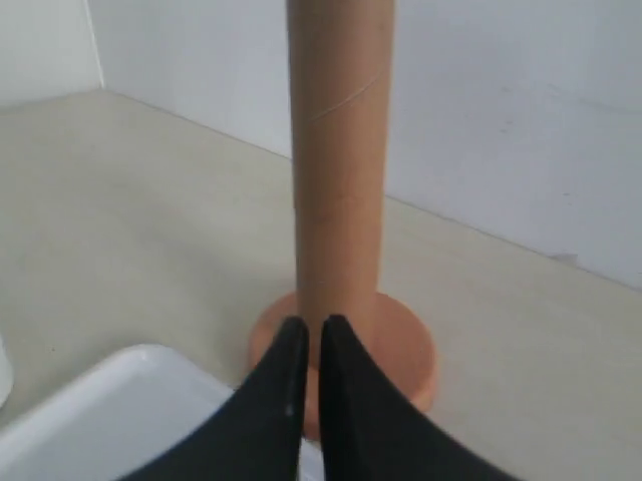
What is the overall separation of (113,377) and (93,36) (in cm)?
72.9

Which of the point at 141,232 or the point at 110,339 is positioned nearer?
the point at 110,339

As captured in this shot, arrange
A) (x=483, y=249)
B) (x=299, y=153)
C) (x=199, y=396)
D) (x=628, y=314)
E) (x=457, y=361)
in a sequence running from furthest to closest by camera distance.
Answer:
(x=483, y=249) → (x=628, y=314) → (x=457, y=361) → (x=199, y=396) → (x=299, y=153)

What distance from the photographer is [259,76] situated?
0.653 m

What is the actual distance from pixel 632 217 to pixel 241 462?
0.439 metres

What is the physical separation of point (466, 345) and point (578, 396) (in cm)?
7.6

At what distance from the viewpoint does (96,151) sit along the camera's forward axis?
67.4 cm

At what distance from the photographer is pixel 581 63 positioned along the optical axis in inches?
15.17

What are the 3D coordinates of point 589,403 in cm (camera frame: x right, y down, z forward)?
(17.4, 11.8, 32.2)

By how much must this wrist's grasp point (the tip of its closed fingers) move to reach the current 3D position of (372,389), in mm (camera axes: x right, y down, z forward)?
(9, -3, -37)

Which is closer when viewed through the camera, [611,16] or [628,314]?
[611,16]

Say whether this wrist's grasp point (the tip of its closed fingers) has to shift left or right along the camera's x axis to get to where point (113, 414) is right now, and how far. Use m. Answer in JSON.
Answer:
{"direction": "left", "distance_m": 0.126}

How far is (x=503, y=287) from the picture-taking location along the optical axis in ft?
1.411

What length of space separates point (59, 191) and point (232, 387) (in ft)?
1.210

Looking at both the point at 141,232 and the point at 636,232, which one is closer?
the point at 636,232

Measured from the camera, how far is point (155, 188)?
22.91 inches

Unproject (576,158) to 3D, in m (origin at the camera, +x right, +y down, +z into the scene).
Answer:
(0.215, -0.052, 0.418)

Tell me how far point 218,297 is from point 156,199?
0.646 feet

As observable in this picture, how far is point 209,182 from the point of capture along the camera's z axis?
0.598 m

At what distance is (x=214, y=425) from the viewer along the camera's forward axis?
0.072m

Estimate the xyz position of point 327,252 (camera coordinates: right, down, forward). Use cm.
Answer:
(0.4, 1.7, 27.1)

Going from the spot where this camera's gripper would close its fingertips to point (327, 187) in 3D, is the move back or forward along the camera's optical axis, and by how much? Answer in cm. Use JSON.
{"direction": "forward", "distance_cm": 13.0}

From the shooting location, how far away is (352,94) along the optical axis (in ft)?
0.732

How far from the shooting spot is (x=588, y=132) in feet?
1.323

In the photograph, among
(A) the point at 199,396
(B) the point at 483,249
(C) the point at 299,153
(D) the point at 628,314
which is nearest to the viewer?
(C) the point at 299,153

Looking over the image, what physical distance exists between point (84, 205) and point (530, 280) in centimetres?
45.9

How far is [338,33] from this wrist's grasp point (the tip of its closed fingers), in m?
0.142
